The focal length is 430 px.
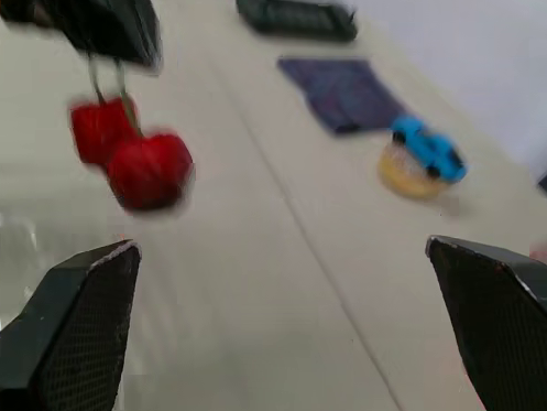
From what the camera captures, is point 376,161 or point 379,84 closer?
point 376,161

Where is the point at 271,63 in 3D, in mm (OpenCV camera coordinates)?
(-5, -227, 696)

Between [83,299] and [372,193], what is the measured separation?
1.567 feet

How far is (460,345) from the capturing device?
90mm

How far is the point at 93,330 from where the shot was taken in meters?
0.07

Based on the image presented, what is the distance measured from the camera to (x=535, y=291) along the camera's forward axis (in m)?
0.07

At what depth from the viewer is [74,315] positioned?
64 millimetres

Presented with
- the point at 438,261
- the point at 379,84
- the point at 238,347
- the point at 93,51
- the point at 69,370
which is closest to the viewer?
the point at 69,370

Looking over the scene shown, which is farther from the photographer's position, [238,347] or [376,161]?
[376,161]

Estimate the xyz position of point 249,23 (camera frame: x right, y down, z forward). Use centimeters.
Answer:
(-4.3, -31.2, 74.6)

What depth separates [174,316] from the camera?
12.81 inches

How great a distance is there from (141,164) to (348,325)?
27.9 centimetres

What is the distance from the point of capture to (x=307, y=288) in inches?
15.26

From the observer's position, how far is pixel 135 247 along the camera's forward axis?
100mm

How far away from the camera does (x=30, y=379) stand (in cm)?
5.4

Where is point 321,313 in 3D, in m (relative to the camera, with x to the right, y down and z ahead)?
(0.041, 0.093, 0.371)

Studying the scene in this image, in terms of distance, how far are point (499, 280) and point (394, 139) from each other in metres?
0.48

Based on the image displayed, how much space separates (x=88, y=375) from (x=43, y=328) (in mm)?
12

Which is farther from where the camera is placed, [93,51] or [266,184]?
[266,184]

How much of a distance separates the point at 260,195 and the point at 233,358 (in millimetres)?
192

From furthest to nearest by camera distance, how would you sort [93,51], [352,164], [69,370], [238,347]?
[352,164]
[238,347]
[93,51]
[69,370]

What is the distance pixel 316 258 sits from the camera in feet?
1.37

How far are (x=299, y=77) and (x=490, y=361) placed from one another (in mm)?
638
